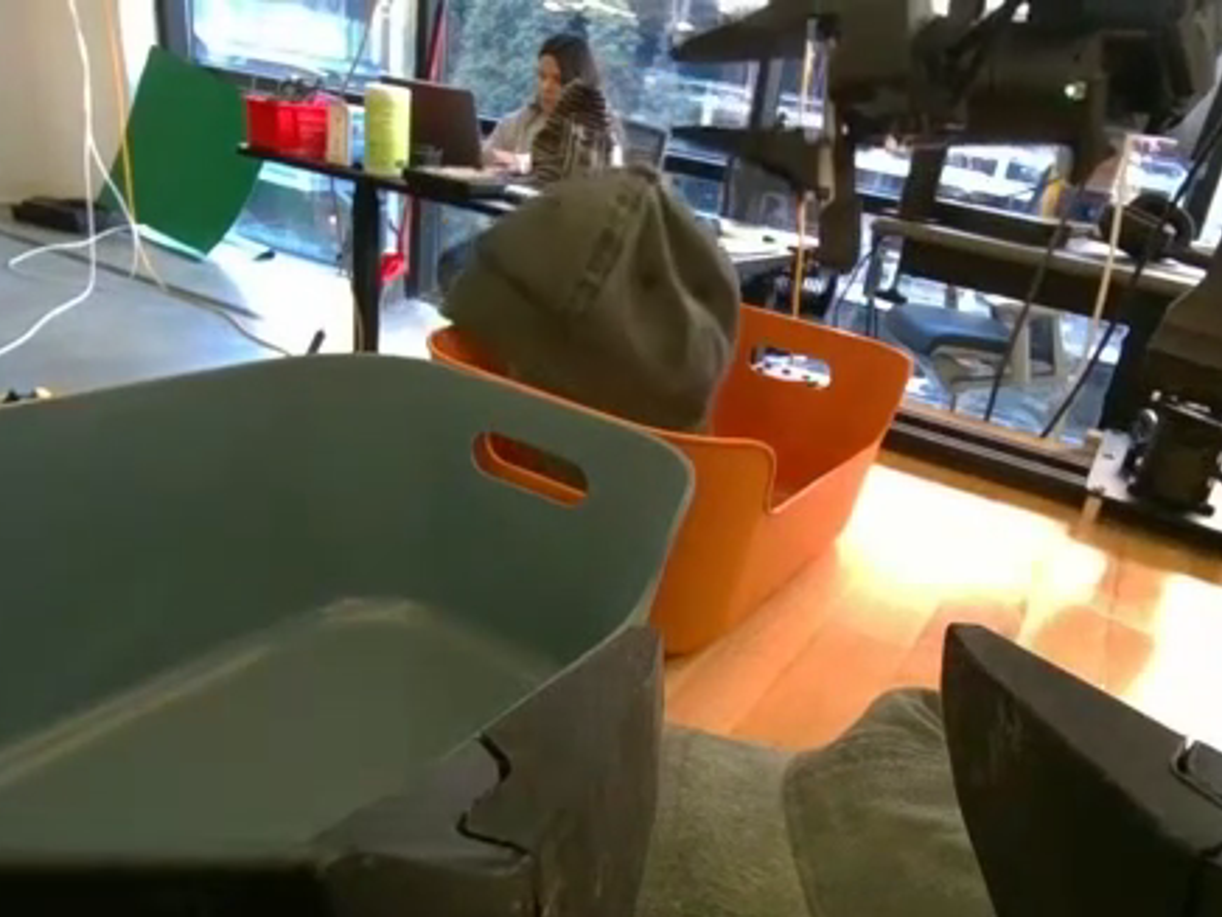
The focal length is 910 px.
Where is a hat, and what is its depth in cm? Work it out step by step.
Pixel: (595, 304)
Opposite edges: (479, 236), (736, 332)
Size in the image = √((736 - 479)² + (332 - 236)²) = 274 px
True size ≈ 13.8 cm
Depth = focal length × true size / size in the image = 910 × 13.8 / 274 = 45.8 cm
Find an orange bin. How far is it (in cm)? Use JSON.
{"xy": [769, 520], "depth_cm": 42.8}
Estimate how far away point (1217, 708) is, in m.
0.48
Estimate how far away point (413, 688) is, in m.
0.38
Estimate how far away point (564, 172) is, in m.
2.70
